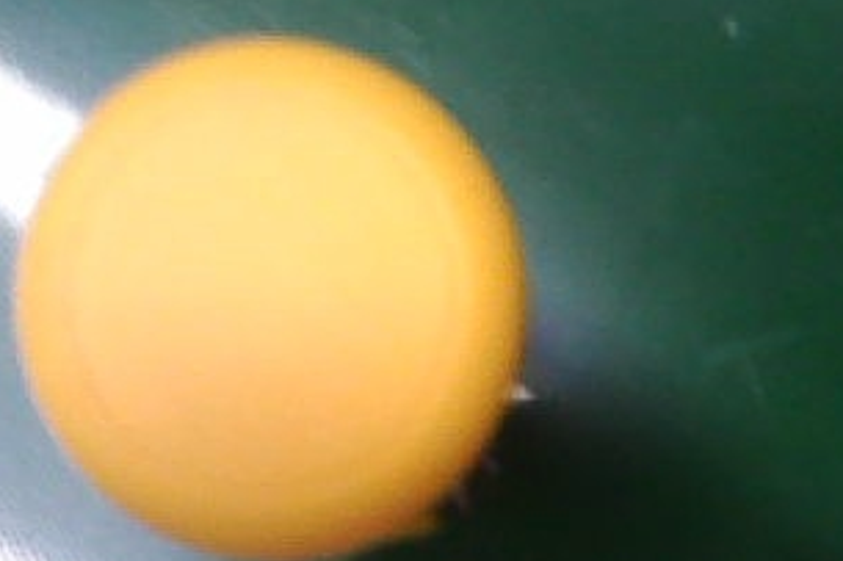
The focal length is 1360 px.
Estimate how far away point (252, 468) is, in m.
0.08
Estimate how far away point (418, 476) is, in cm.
8.3
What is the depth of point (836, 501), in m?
0.17
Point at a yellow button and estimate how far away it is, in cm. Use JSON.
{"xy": [275, 291], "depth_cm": 8.3}
